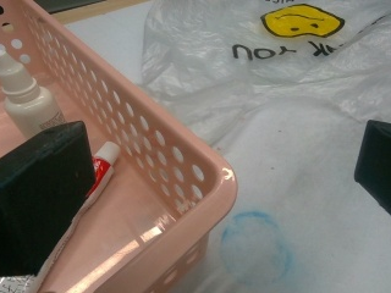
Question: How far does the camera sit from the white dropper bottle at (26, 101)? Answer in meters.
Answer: 0.181 meters

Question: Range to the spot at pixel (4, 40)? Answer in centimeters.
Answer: 25.9 centimeters

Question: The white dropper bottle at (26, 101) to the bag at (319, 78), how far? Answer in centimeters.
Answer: 27.2 centimeters

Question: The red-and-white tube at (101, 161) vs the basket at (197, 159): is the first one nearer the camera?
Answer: No

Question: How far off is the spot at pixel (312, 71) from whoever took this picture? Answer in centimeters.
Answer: 29.1 centimeters

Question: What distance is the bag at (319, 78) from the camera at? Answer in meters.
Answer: 0.283 meters

